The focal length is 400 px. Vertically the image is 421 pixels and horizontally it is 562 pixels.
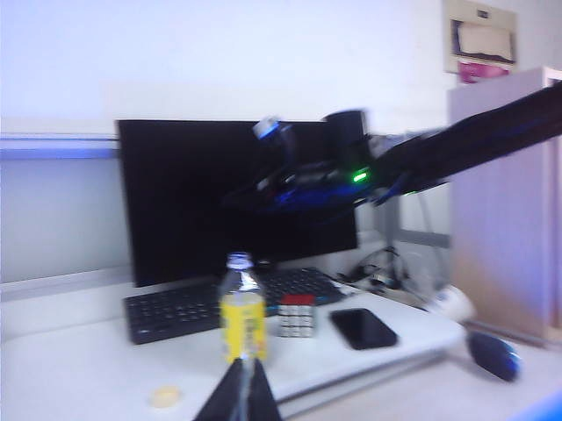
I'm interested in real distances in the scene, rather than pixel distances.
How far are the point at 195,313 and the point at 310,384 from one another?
0.303 meters

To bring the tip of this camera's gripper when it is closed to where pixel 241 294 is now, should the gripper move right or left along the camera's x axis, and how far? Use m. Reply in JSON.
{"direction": "left", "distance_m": 0.057}

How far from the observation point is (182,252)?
0.836m

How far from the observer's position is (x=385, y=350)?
2.070ft

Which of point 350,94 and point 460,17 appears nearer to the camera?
point 350,94

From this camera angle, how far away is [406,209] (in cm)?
119.8

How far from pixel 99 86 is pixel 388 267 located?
84.0 centimetres

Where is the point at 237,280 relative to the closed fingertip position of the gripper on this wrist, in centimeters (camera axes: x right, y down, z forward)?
(-6.3, 6.0, 47.1)

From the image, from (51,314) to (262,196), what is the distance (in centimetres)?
56.2

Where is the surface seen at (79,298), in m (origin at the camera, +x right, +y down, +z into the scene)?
(-0.429, 0.179, 0.823)

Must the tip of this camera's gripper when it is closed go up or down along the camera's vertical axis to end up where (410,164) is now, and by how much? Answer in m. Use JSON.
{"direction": "up", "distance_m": 0.092}

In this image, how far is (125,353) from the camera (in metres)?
0.674

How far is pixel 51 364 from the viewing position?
0.644 metres

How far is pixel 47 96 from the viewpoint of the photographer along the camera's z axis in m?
0.819

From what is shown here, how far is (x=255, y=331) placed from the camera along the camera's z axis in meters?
0.564

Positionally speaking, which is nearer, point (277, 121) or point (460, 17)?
point (277, 121)

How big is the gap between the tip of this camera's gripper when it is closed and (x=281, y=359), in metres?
0.559

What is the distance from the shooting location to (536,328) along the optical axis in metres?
0.748

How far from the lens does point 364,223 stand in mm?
1243

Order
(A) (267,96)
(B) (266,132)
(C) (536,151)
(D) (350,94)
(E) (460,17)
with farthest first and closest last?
(E) (460,17)
(D) (350,94)
(A) (267,96)
(C) (536,151)
(B) (266,132)

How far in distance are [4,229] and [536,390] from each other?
37.95 inches

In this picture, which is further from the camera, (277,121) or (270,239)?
(270,239)

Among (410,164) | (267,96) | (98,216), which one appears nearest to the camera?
(410,164)

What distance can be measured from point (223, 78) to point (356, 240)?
1.764ft

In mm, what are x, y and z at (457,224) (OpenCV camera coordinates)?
(376, 30, 889)

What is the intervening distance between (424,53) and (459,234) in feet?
2.730

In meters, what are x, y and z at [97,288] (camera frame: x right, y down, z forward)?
(-0.400, 0.160, 0.838)
